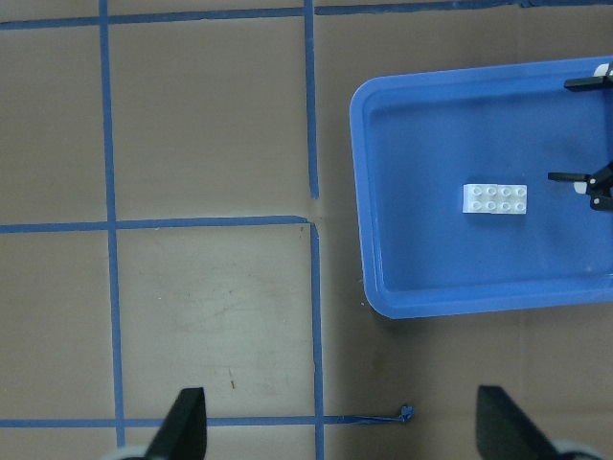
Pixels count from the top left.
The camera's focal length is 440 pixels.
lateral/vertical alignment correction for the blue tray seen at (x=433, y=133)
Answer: right by 13.1 centimetres; up by 13.3 centimetres
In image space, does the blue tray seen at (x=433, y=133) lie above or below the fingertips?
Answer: above
